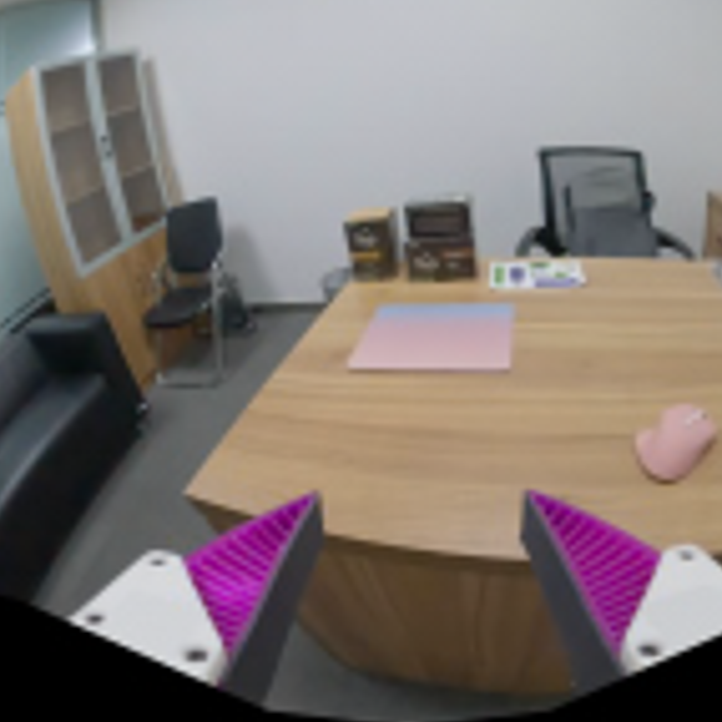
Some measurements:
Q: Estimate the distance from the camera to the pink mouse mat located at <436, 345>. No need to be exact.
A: ~0.7 metres
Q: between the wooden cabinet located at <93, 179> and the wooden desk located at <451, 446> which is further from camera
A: The wooden cabinet
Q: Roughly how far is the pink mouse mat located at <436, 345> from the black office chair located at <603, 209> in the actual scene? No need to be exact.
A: ~1.0 metres
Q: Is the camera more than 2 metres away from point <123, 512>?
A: No
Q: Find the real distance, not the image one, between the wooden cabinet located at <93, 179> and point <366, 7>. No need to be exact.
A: ~1.6 metres
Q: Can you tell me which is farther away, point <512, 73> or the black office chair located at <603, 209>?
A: Point <512, 73>
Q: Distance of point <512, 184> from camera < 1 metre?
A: No
